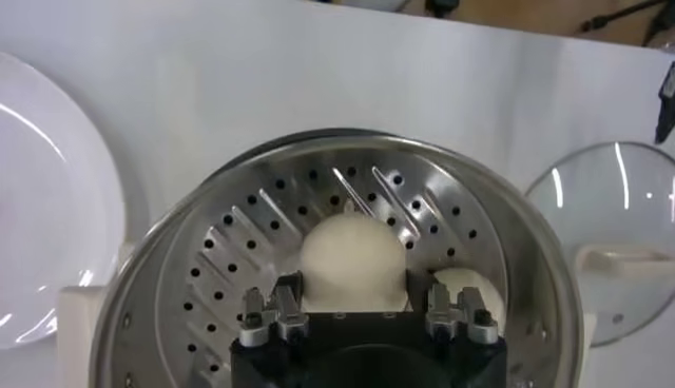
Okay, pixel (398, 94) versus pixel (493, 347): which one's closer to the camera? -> Pixel (493, 347)
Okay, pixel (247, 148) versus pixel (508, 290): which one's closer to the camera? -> Pixel (508, 290)
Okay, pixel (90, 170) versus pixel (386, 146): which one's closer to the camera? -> Pixel (386, 146)
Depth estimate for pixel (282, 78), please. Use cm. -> 37.6 centimeters
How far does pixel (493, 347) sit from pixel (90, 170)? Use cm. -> 38.9 centimeters
